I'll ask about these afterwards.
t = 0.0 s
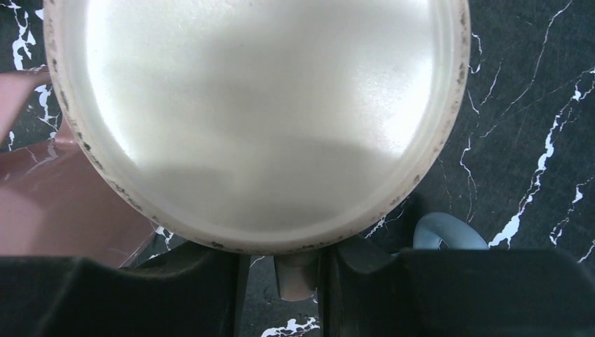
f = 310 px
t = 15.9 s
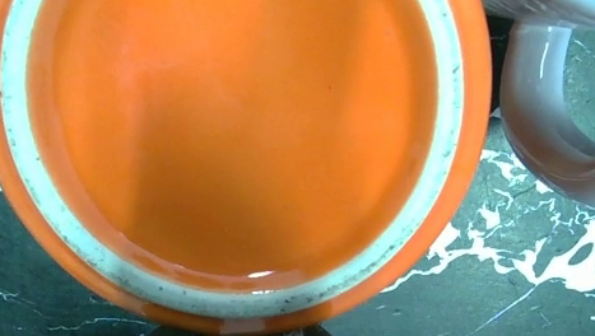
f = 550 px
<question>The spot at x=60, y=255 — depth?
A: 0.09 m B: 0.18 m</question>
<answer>A</answer>
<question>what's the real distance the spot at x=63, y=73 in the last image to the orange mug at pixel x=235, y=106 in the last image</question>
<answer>0.03 m</answer>
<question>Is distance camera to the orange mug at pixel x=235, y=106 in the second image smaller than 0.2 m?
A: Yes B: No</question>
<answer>A</answer>
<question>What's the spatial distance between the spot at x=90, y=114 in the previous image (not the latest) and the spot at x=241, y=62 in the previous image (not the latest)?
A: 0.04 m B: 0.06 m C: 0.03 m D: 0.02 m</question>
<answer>A</answer>
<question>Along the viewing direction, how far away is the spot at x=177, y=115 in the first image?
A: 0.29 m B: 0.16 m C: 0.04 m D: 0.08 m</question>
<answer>D</answer>
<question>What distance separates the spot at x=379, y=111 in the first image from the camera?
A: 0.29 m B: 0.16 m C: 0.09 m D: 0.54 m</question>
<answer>C</answer>
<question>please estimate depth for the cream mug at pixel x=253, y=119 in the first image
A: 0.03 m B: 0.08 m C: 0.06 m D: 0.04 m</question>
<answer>B</answer>
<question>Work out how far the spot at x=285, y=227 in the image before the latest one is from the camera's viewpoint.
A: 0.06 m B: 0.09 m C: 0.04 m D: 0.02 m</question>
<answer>B</answer>
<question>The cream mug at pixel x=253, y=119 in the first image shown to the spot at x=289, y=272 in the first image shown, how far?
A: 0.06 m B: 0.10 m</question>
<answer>A</answer>
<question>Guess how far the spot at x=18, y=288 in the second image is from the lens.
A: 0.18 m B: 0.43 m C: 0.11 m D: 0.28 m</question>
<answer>A</answer>
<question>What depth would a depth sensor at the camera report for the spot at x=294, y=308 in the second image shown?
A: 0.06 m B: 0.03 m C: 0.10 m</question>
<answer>C</answer>
